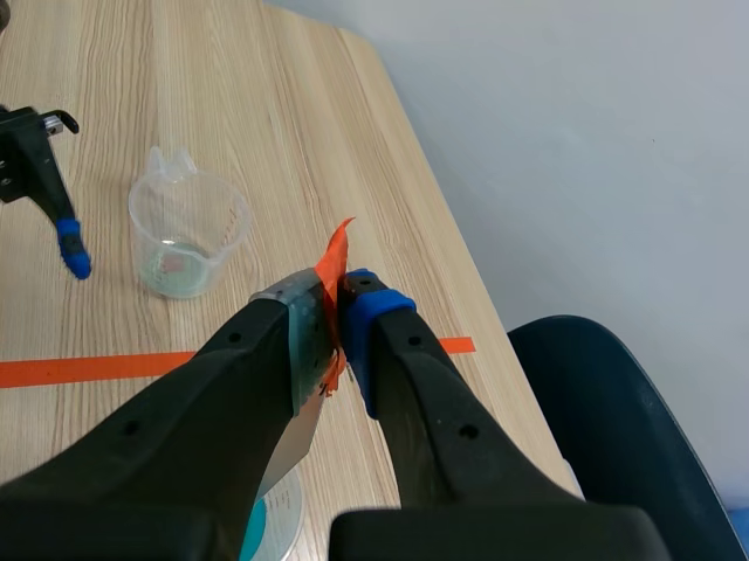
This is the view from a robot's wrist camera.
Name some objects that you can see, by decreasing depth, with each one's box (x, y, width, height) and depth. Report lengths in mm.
clear plastic measuring cup: [129, 147, 121, 151], 450 mm
orange tape strip: [0, 337, 475, 51], 329 mm
clear tape roll: [240, 470, 64, 91], 305 mm

